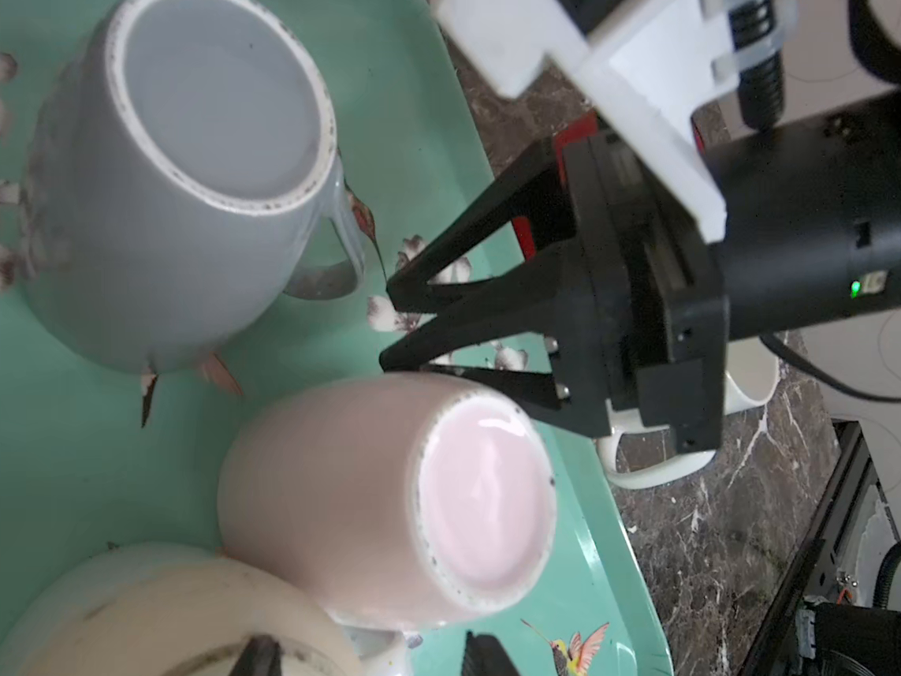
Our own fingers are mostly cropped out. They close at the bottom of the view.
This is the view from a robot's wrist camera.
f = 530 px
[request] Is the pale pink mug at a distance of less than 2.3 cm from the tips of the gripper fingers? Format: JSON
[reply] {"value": false}
